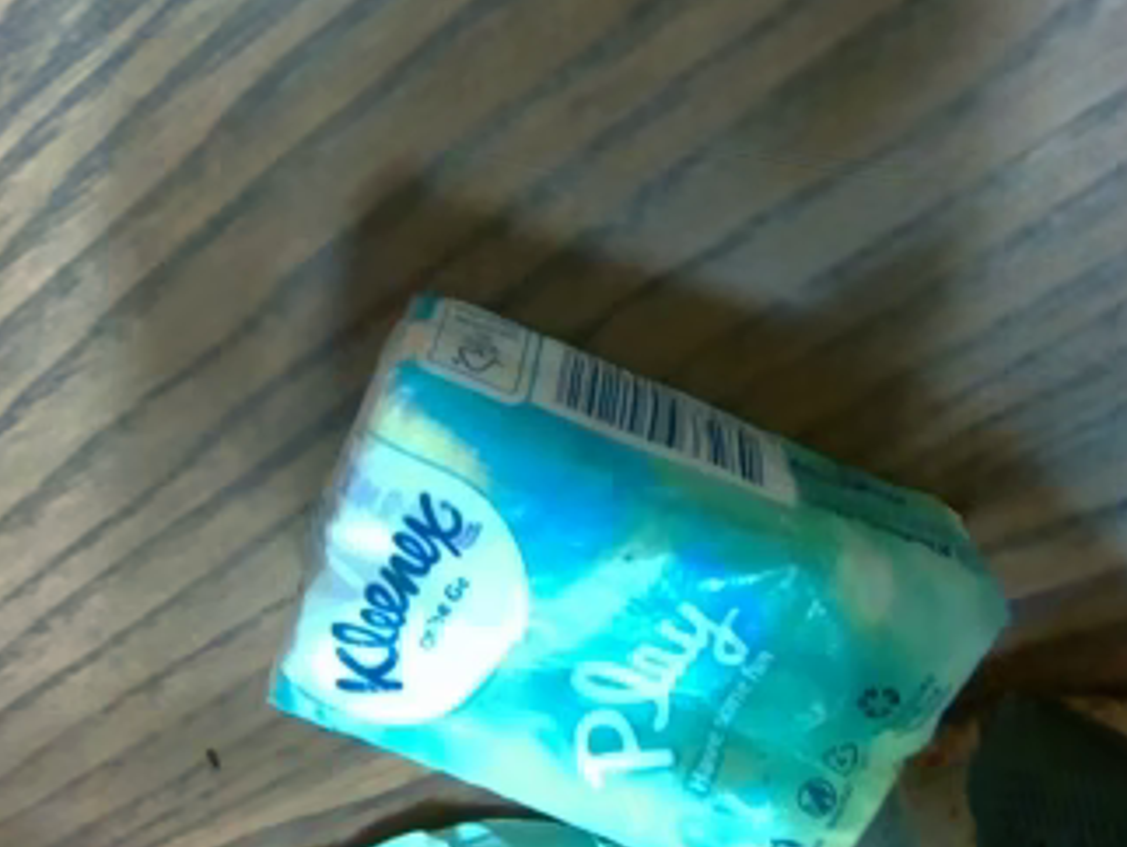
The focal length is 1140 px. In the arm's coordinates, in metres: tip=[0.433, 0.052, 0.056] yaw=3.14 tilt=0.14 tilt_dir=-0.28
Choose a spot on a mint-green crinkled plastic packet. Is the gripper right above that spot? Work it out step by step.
Mint-green crinkled plastic packet: at (642, 617)
Going straight down, the gripper lands at: (475, 525)
Offset right in the image ≈ 0.019 m
Offset up in the image ≈ -0.010 m
Image right, in the arm's axes = (cos(yaw), sin(yaw)) = (cos(3.14), sin(3.14)) = (-1.000, 0.002)
Image up, in the arm's axes = (-sin(yaw), cos(yaw)) = (-0.002, -1.000)
Move = offset right · image right + offset up · image up = 0.019 · (-1.000, 0.002) + (-0.010) · (-0.002, -1.000) = (-0.019, 0.010) m
Target = tip + move = (0.433, 0.052) + (-0.019, 0.010) = (0.414, 0.062) m
Distance to move = √((-0.019)² + 0.010²) = 0.021 m
Lined up (within 0.02 m)? 0.021 ≥ 0.02, so no
